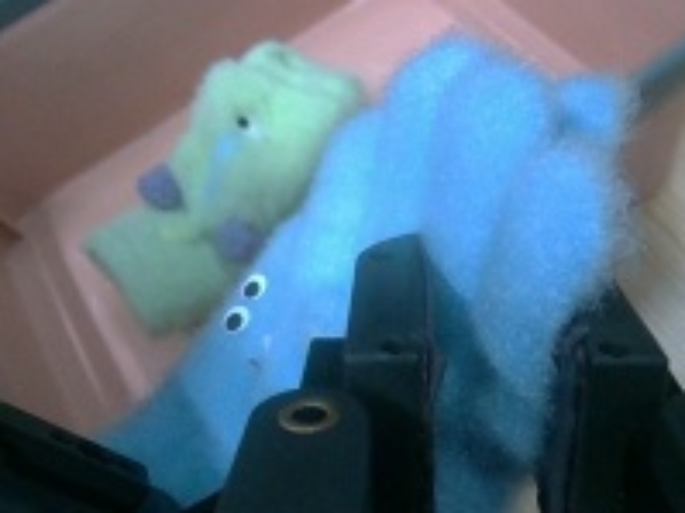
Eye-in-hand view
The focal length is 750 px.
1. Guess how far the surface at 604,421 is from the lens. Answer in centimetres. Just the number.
7.4
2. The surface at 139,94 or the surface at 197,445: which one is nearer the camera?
surface at 197,445
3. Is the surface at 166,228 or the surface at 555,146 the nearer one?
surface at 555,146
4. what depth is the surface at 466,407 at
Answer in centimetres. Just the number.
8.6
